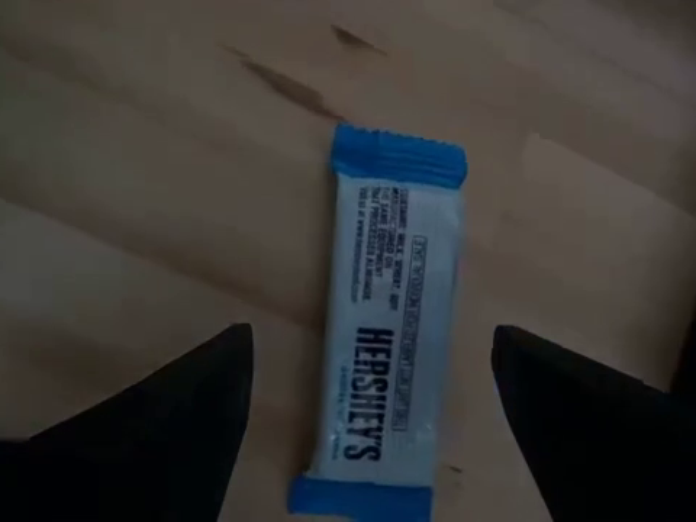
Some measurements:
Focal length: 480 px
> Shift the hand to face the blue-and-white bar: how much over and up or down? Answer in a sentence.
0.2cm to the right and 0.8cm up should do it.
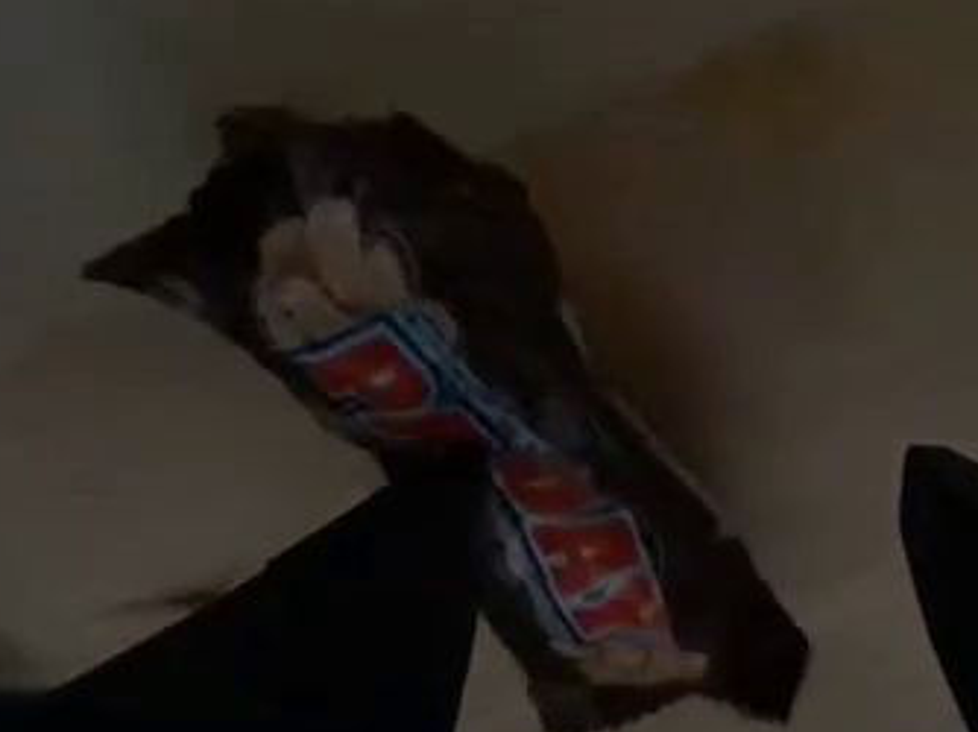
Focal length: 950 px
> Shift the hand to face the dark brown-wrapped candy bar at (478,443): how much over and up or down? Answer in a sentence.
2.4cm to the left and 0.9cm up should do it.
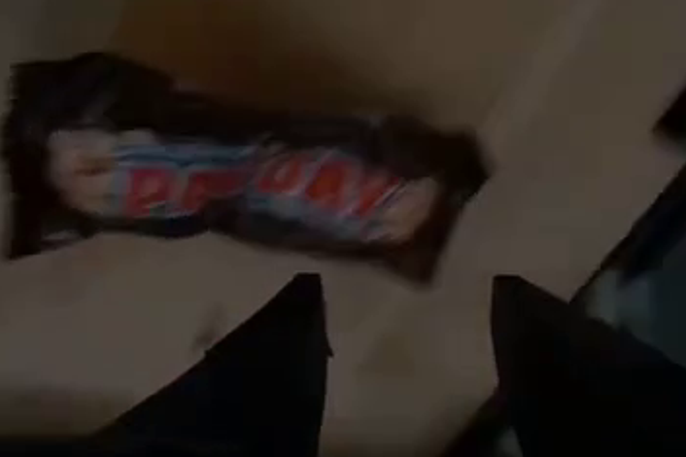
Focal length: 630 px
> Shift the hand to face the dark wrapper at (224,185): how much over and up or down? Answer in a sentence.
3.8cm to the left and 1.1cm up should do it.
